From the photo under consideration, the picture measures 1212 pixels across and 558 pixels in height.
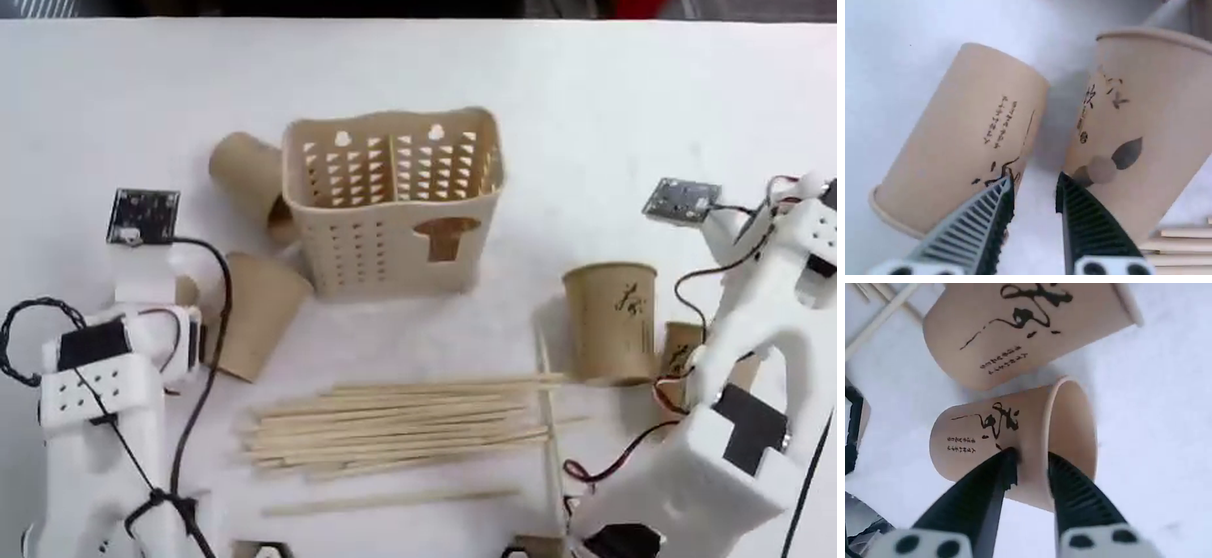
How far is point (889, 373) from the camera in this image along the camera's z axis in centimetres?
21.0

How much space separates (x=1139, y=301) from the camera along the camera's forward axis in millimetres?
149

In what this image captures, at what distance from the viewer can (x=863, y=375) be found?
0.713ft
